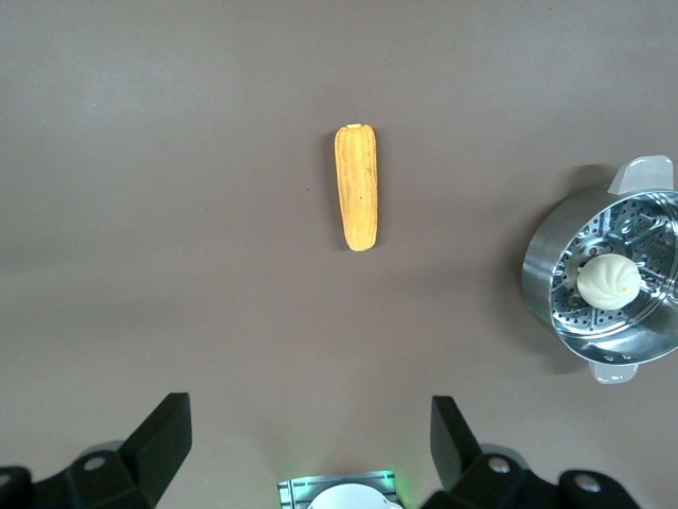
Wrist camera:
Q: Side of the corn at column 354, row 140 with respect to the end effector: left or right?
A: Right.
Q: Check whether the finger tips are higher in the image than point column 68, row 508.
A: Yes.
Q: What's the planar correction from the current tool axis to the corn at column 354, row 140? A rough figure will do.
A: Right: 0.03 metres / up: 0.16 metres.
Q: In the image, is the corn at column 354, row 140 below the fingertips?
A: No.
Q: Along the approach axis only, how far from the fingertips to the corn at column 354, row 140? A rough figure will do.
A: 0.33 metres.
